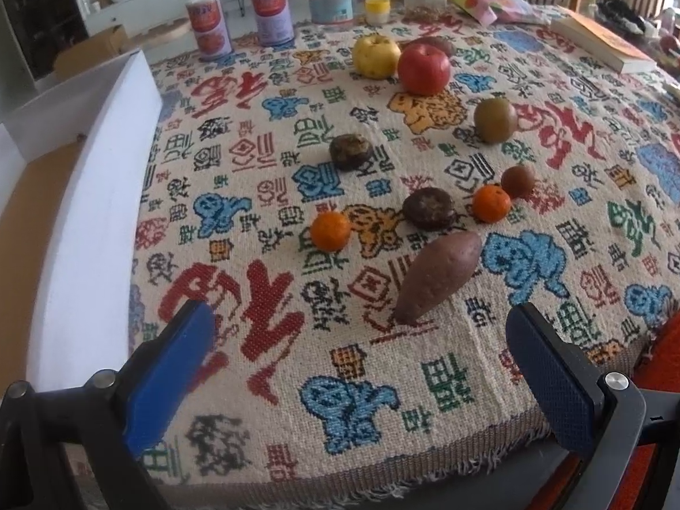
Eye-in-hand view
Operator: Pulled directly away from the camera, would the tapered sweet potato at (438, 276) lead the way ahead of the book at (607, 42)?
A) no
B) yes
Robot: A) no
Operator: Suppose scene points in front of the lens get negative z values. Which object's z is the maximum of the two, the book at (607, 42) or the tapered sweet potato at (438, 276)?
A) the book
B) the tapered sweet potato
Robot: B) the tapered sweet potato
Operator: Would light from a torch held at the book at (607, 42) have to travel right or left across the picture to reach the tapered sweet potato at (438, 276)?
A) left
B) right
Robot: A) left
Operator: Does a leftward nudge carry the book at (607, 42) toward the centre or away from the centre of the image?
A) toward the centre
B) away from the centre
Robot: A) toward the centre
